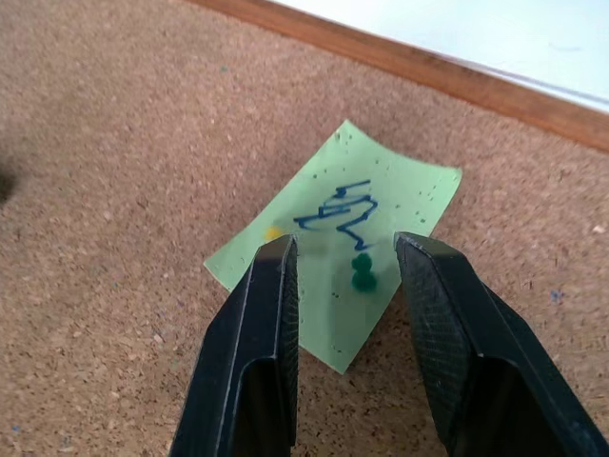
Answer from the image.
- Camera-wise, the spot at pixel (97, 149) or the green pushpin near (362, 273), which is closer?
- It's the green pushpin near (362, 273).
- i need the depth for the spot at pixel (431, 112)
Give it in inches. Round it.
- 6 inches.
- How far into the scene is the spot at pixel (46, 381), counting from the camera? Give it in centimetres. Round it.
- Estimated at 11 centimetres.
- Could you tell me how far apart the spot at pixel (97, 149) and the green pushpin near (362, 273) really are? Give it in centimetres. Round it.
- About 12 centimetres, straight-line.
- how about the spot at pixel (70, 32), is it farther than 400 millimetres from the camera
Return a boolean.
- False
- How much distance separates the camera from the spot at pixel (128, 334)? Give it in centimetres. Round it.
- Depth: 11 centimetres.
